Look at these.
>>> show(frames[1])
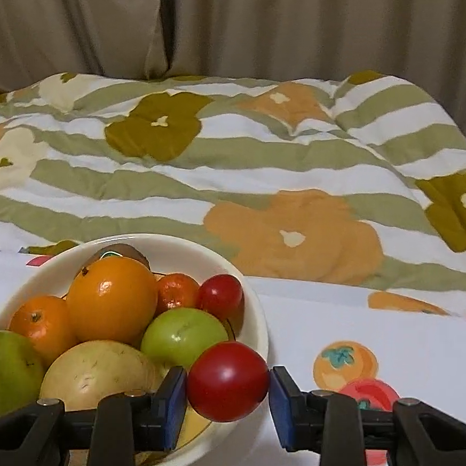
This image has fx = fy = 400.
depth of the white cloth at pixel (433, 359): 10 inches
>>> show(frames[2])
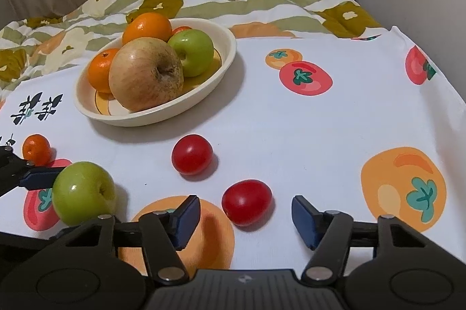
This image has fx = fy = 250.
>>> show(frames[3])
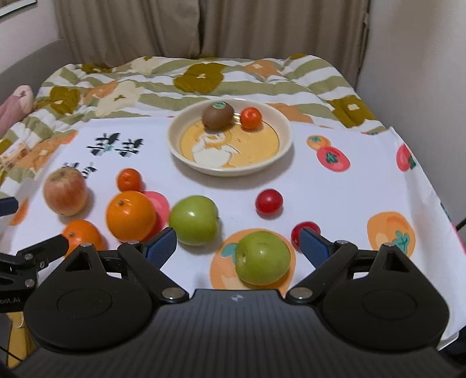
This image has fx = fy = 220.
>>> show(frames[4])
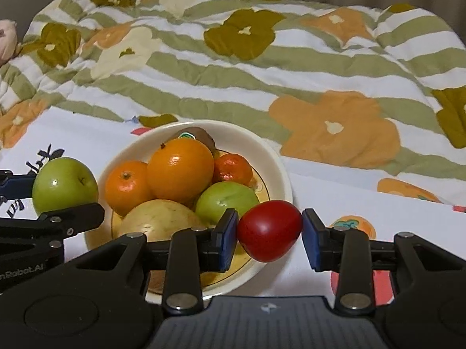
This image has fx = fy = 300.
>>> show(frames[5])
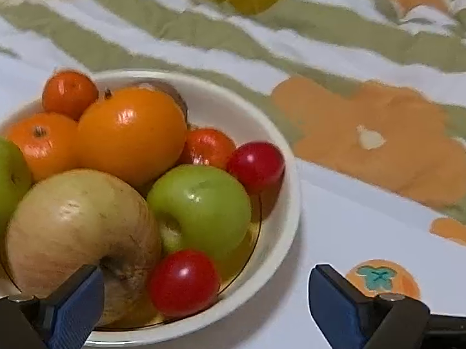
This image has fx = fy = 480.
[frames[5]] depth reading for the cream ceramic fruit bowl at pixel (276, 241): 9 inches
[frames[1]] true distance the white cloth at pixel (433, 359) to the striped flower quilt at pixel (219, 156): 23 inches
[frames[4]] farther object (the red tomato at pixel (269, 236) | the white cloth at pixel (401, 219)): The white cloth
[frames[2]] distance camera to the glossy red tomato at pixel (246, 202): 6 inches
